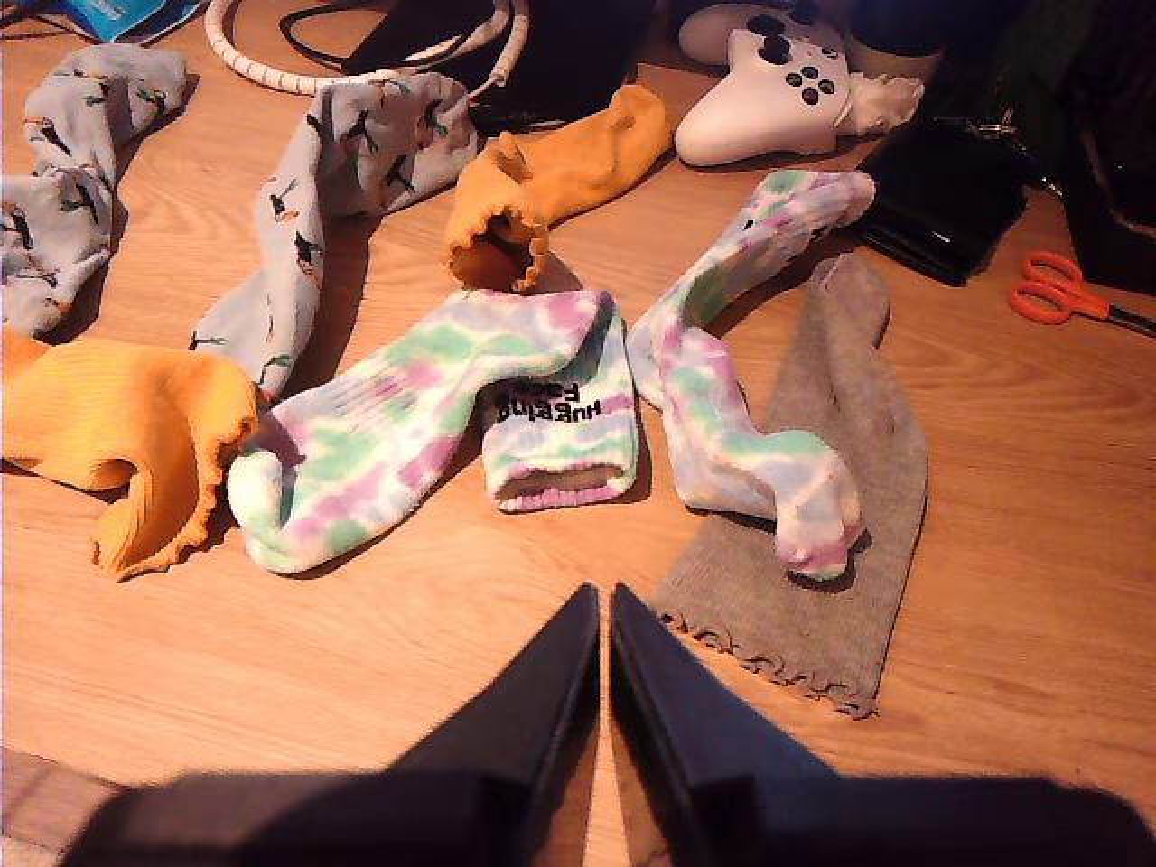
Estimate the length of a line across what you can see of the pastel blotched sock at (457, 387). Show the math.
True size ≈ 19.2 cm
Opposite edges: (243, 525), (605, 293)
Apparent size = √((605 - 243)² + (525 - 293)²) = 430 px
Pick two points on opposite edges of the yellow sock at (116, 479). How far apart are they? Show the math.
True size ≈ 9.1 cm
Opposite edges: (105, 568), (134, 346)
Apparent size = √((134 - 105)² + (568 - 346)²) = 224 px
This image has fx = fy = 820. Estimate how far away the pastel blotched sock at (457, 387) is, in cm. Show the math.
Distance from the camera = focal length · true size / apparent size = 820 · 19.2 / 430 = 36.6 cm
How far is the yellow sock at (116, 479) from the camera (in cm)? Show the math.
Distance from the camera = focal length · true size / apparent size = 820 · 9.1 / 224 = 33.3 cm
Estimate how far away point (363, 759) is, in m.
0.292
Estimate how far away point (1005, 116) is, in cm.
47.9
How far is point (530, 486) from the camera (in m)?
0.348
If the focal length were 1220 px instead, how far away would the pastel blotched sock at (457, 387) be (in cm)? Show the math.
Distance from the camera = focal length · true size / apparent size = 1220 · 19.2 / 430 = 54.5 cm
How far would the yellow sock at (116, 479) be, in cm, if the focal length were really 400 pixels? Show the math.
Distance from the camera = focal length · true size / apparent size = 400 · 9.1 / 224 = 16.2 cm
